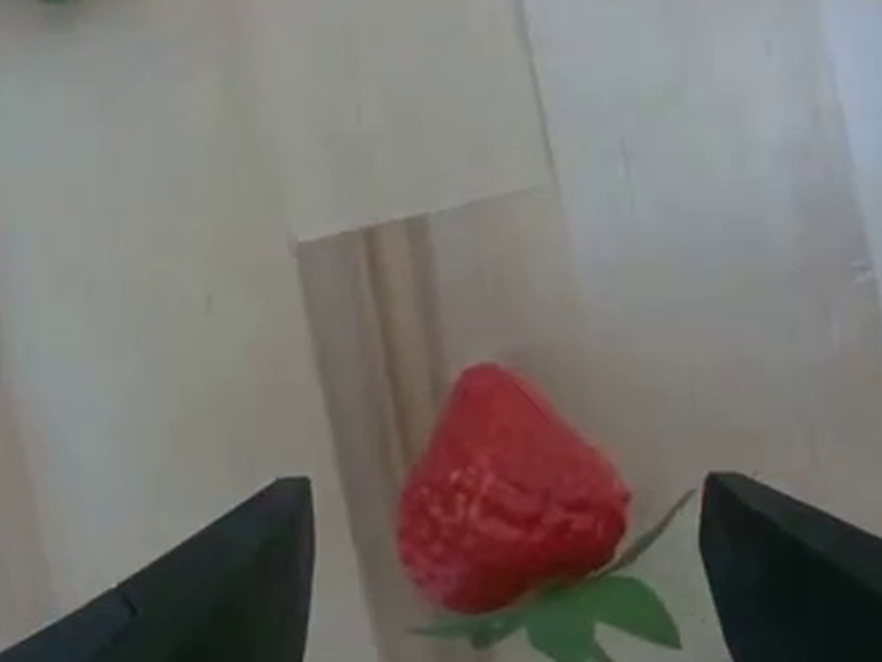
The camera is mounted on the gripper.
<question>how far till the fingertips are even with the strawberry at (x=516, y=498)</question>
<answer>5 mm</answer>
